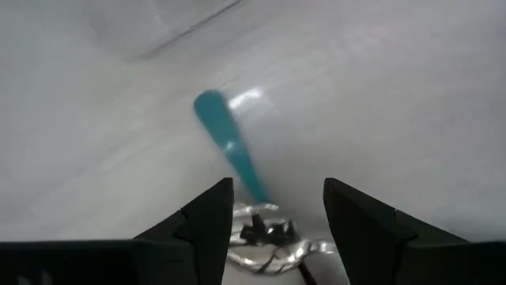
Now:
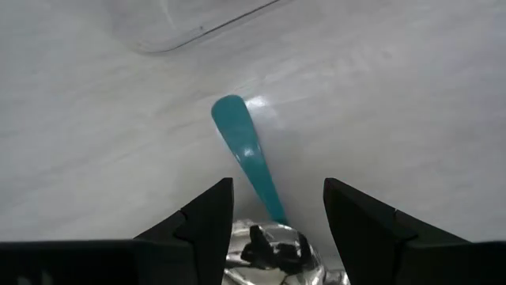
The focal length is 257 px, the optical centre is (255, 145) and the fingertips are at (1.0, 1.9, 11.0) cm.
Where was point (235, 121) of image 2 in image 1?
[216, 116]
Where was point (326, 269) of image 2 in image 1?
[309, 241]
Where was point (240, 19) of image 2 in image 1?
[221, 13]
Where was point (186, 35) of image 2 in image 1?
[169, 34]
